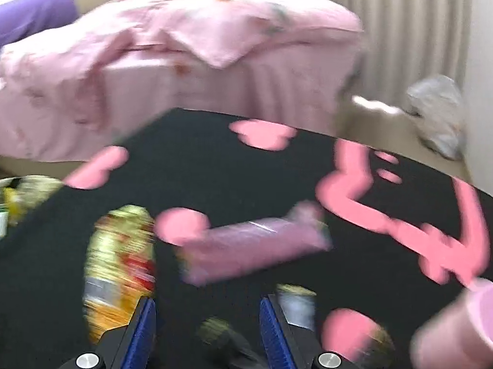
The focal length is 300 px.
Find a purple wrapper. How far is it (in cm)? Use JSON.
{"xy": [225, 252], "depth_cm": 21.8}
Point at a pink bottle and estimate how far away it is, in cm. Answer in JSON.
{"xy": [449, 355], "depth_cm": 12.5}
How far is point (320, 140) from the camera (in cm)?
35.7
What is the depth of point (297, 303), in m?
0.194
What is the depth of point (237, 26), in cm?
38.0
